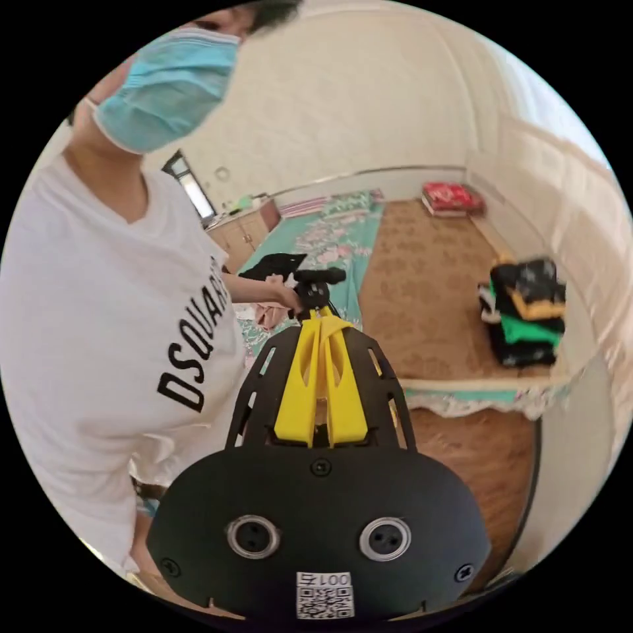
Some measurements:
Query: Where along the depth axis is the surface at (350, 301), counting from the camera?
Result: 95.5 centimeters
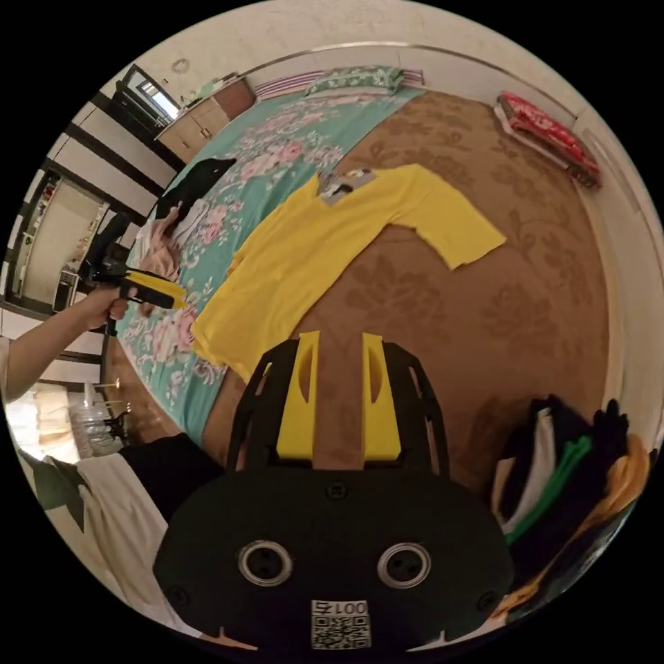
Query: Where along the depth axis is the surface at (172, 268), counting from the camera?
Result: 52.5 centimeters
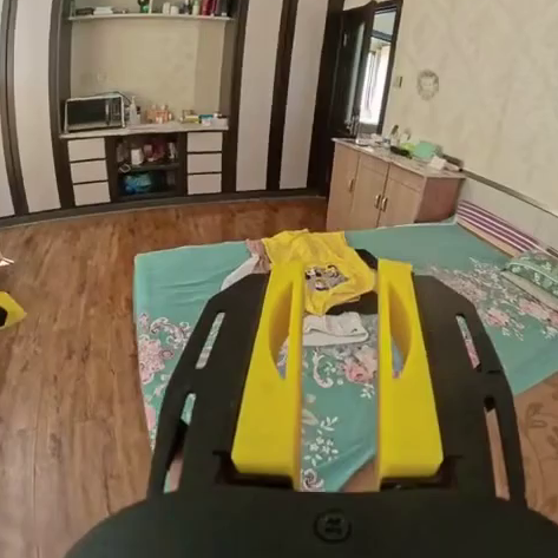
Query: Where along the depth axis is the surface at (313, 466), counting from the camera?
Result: 71.7 centimeters
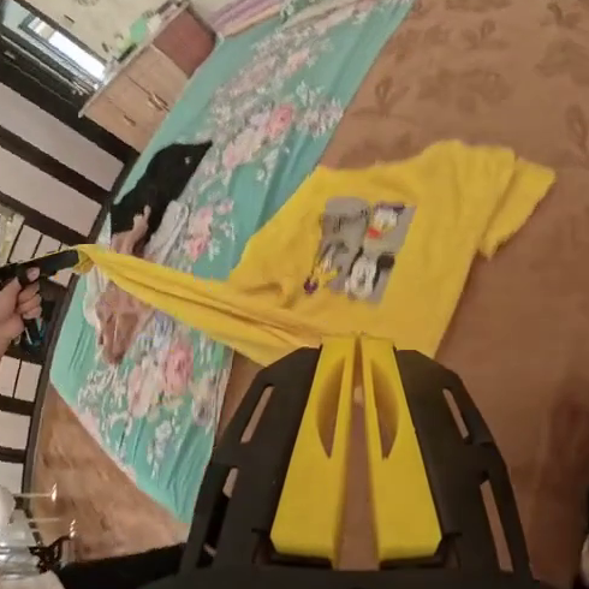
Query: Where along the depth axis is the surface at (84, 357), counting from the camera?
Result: 113.2 centimeters
